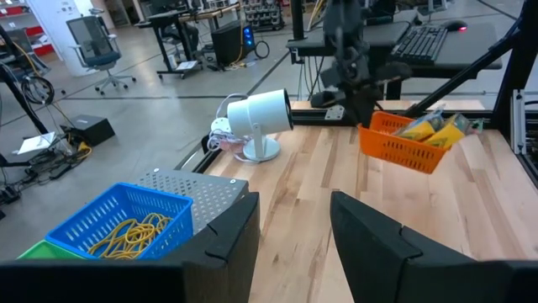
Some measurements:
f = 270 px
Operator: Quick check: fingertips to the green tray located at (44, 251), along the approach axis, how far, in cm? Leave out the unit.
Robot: 17.6
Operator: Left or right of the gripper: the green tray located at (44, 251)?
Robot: left
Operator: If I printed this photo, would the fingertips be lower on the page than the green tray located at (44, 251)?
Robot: no
